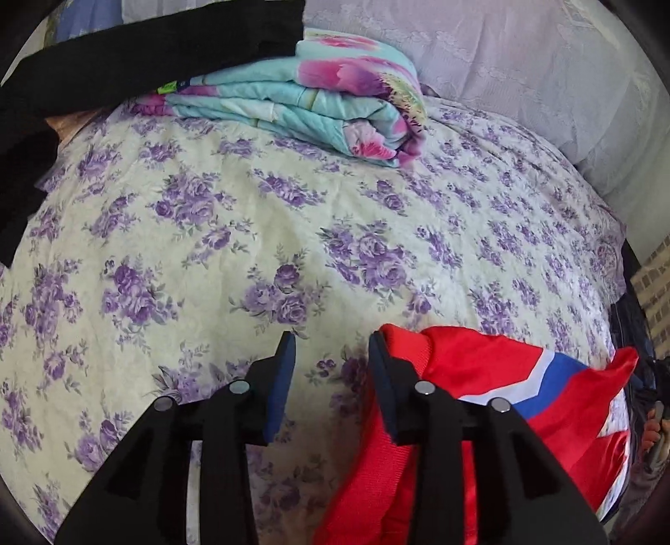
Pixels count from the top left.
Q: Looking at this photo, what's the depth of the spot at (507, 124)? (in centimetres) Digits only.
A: 46.0
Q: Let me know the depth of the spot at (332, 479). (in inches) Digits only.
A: 4.2
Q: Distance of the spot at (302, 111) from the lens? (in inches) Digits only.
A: 9.9
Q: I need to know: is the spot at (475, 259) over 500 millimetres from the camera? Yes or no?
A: No.
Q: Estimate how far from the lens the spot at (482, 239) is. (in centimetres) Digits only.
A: 29.1
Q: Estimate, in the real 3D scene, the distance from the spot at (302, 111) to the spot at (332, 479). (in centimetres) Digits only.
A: 33.3
